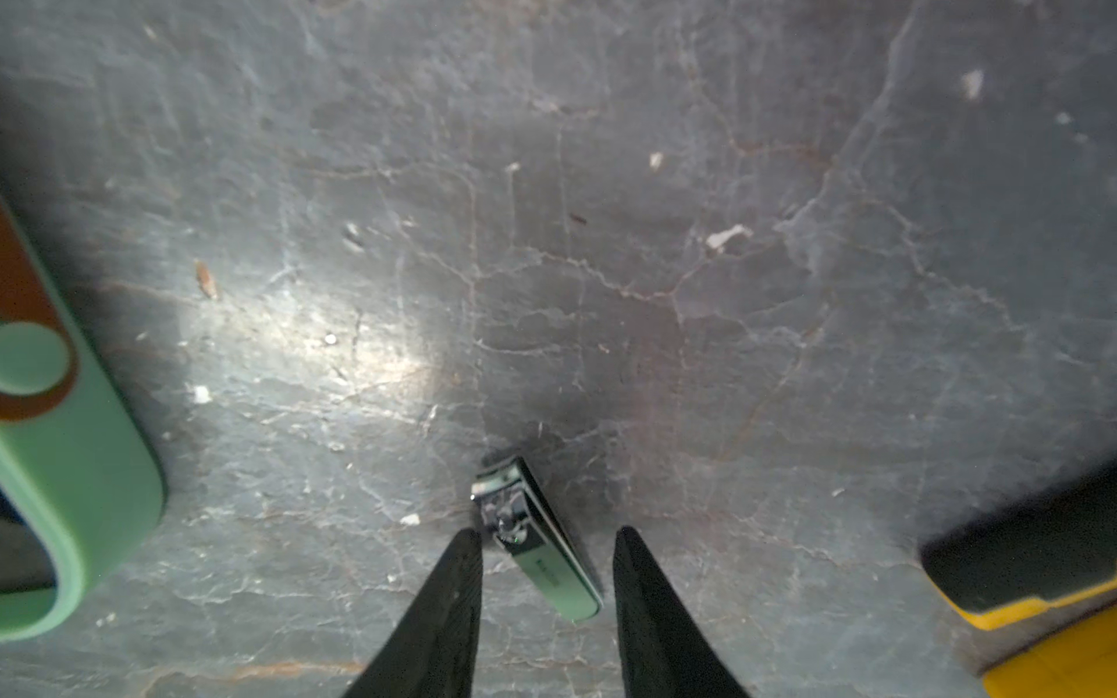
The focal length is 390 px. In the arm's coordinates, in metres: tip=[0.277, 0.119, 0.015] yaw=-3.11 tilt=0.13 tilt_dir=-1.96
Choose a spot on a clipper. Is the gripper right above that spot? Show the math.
Clipper: at (539, 547)
Spot straight below the gripper: (551, 559)
Error right in the image ≈ -0.003 m
Error up in the image ≈ 0.005 m
Image right, in the arm's axes = (cos(yaw), sin(yaw)) = (cos(-3.11), sin(-3.11)) = (-1.000, -0.032)
Image up, in the arm's axes = (-sin(yaw), cos(yaw)) = (0.032, -1.000)
Move = error right * image right + error up * image up = -0.003 * (-1.000, -0.032) + 0.005 * (0.032, -1.000) = (0.003, -0.005) m
Target = tip + move = (0.277, 0.119) + (0.003, -0.005) = (0.280, 0.114) m
Distance to move = sqrt(0.003^2 + (-0.005)^2) = 0.006 m
Lined up (within 0.02 m)? 0.006 < 0.02, so yes
